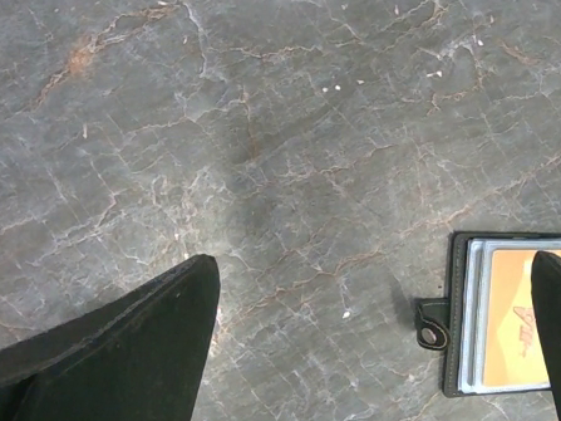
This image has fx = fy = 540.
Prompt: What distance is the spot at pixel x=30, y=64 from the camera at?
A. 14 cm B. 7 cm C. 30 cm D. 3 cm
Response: C. 30 cm

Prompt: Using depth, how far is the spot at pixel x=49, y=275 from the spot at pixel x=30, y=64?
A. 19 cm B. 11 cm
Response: B. 11 cm

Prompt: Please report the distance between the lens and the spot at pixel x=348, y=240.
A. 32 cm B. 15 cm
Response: A. 32 cm

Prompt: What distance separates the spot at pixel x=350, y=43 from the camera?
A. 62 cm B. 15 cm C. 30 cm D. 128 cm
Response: C. 30 cm

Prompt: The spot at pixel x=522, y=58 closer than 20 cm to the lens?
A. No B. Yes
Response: A. No

